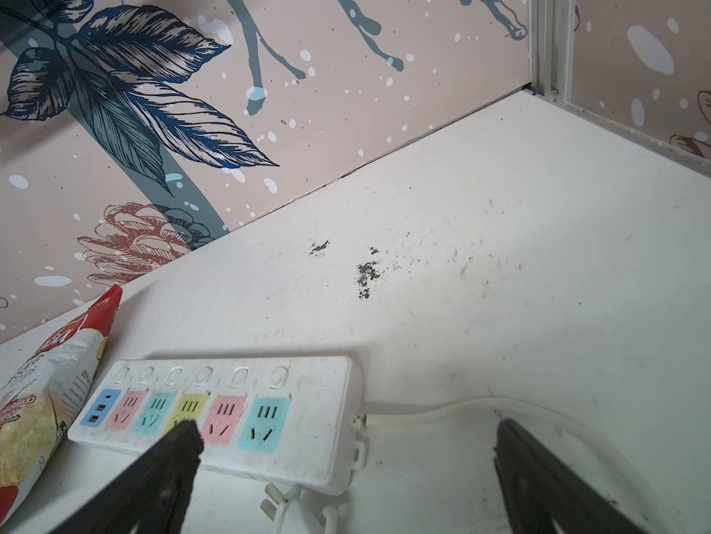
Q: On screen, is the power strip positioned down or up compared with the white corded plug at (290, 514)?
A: up
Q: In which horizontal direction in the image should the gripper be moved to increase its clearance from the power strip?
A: right
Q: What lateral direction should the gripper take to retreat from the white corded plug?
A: right
